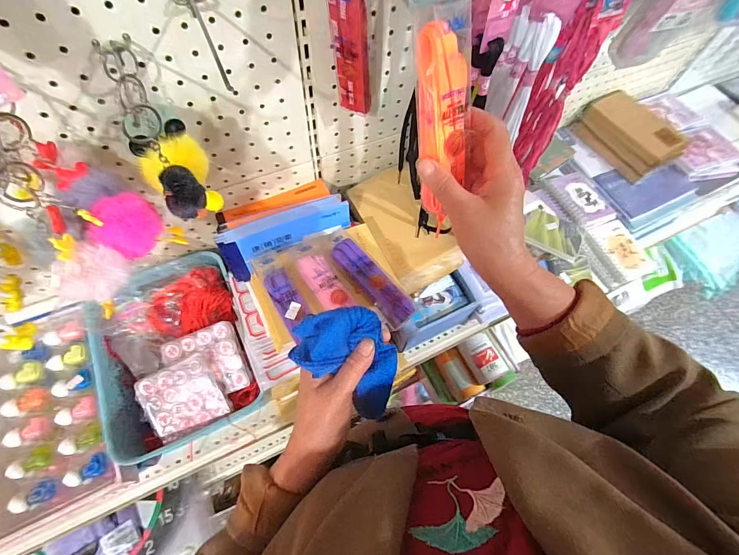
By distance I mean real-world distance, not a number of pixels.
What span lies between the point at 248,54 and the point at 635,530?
1.578ft

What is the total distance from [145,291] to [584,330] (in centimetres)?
59.5

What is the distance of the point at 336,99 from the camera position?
457 mm

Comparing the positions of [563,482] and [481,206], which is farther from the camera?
[481,206]

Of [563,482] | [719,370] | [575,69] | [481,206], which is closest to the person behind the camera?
[563,482]

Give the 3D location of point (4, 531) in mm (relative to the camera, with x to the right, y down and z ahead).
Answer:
(-423, 293, 407)

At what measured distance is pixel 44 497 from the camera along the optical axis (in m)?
0.429

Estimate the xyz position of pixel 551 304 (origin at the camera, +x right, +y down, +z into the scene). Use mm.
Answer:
(151, 22, 292)

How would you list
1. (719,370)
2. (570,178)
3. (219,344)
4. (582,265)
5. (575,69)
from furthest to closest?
(719,370)
(570,178)
(582,265)
(219,344)
(575,69)

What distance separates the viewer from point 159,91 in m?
0.355

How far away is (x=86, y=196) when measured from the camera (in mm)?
324

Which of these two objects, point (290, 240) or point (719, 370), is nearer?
point (290, 240)

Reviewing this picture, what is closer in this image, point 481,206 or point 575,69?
point 481,206

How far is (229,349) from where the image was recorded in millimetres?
498

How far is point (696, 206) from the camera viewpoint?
756 millimetres

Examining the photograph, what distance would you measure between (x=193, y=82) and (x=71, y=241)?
19.6cm

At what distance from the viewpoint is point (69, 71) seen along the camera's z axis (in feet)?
1.022

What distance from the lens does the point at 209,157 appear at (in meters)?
0.447

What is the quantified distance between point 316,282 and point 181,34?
281mm

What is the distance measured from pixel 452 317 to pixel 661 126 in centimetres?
59.8

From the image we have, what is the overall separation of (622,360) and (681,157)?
68.3 centimetres

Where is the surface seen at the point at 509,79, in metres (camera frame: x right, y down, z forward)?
(0.167, -0.236, 0.420)

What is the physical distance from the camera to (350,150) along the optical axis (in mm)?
548
